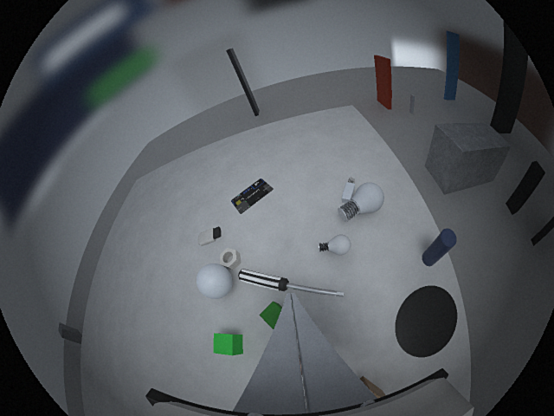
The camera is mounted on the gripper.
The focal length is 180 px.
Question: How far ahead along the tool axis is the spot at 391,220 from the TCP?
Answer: 107 mm

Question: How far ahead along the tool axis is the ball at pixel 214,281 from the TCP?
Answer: 83 mm

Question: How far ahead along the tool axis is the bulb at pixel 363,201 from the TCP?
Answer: 100 mm

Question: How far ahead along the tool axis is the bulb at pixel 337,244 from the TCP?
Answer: 88 mm

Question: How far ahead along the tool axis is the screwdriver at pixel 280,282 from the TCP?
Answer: 88 mm

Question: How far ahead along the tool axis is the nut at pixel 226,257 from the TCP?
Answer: 153 mm

